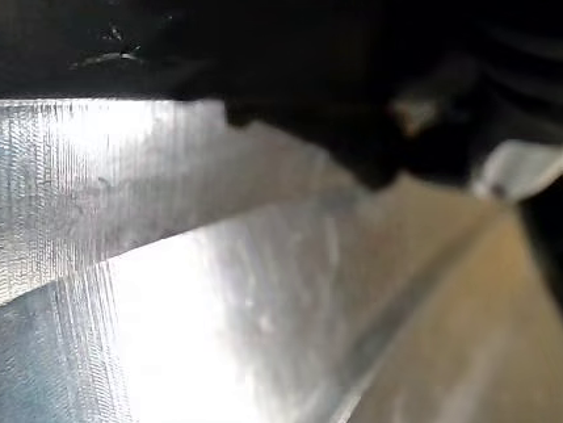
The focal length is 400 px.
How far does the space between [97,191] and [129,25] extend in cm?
2.6

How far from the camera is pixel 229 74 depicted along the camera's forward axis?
72mm

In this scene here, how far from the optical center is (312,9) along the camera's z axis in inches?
3.12

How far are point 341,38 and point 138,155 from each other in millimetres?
51

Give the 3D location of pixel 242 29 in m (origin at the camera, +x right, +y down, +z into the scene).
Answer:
(-0.007, -0.033, 0.071)

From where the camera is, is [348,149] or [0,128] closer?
[0,128]

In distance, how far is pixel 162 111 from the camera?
0.066 metres

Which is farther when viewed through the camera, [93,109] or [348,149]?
[348,149]

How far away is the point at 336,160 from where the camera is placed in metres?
0.095

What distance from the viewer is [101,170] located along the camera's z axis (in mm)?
60

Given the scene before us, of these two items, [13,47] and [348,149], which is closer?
[13,47]

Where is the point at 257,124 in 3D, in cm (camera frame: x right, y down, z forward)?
(-0.5, -1.7, 7.9)

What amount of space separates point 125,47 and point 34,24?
1.3 cm

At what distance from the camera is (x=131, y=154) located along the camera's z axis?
6.3 cm

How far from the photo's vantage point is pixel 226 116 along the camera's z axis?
0.242 ft

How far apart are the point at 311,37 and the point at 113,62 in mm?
40

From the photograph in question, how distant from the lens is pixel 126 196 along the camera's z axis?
6.4 centimetres

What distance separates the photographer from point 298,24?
0.257 feet

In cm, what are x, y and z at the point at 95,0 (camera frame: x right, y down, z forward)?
(-2.7, -3.0, 5.6)

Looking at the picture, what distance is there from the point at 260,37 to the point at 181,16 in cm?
1.6
